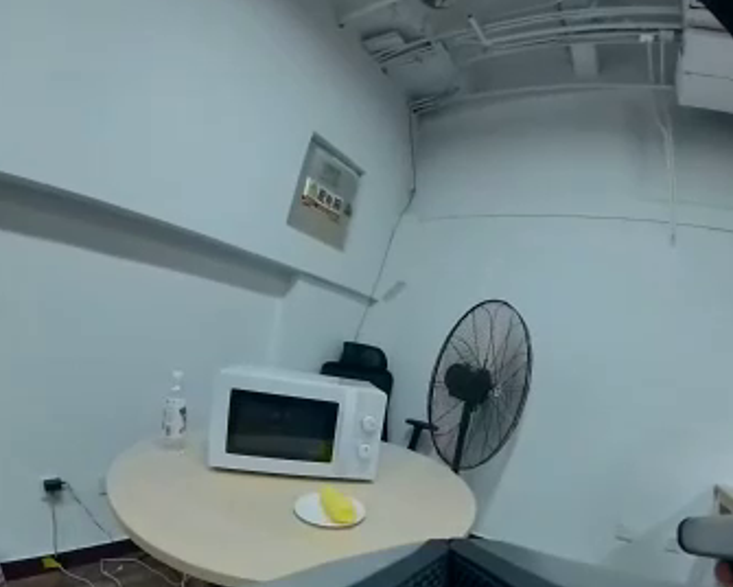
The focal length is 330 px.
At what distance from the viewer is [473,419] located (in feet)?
4.609

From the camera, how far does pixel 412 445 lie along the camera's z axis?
6.199 ft

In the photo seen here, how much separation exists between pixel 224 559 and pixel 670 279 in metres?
2.119

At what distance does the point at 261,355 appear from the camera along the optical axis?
5.981 ft

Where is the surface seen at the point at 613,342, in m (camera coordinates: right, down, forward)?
(1.289, 0.200, 1.429)

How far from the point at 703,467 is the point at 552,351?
104.6 cm

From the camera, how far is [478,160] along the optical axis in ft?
7.388

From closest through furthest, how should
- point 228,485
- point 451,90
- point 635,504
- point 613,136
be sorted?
point 228,485
point 635,504
point 613,136
point 451,90

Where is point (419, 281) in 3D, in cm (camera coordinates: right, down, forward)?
(35.3, -8.9, 227.6)

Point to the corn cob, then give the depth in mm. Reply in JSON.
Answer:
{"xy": [340, 511], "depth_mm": 574}

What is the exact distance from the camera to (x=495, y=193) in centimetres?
210.3

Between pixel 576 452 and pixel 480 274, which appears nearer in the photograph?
pixel 576 452

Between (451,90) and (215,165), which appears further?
(451,90)

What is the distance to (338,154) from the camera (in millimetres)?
2047

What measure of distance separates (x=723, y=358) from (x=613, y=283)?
0.716m

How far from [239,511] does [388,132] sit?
240.9 cm

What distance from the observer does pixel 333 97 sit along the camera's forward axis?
6.413 feet

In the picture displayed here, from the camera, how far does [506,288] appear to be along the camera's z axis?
188.6 cm
